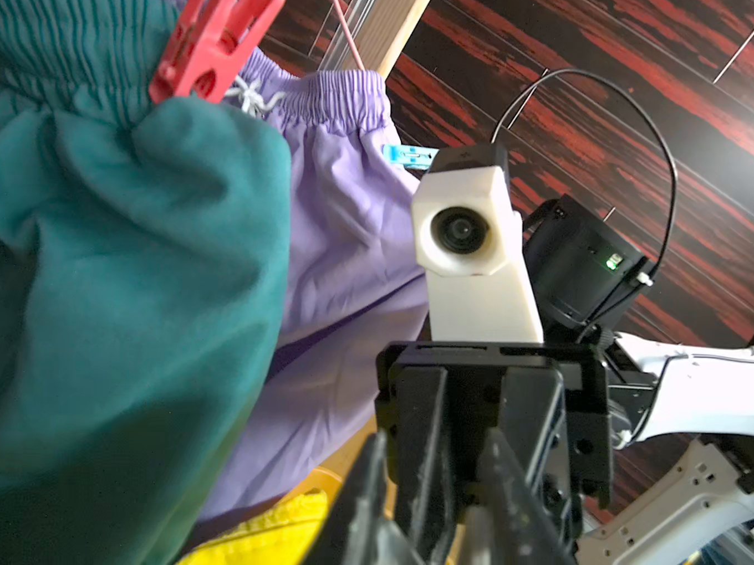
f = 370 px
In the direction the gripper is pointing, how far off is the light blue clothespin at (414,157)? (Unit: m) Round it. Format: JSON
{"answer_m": 0.22}

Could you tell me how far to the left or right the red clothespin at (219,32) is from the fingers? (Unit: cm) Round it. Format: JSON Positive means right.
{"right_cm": -7}

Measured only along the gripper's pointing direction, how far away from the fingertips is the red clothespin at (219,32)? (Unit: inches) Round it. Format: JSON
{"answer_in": 3}

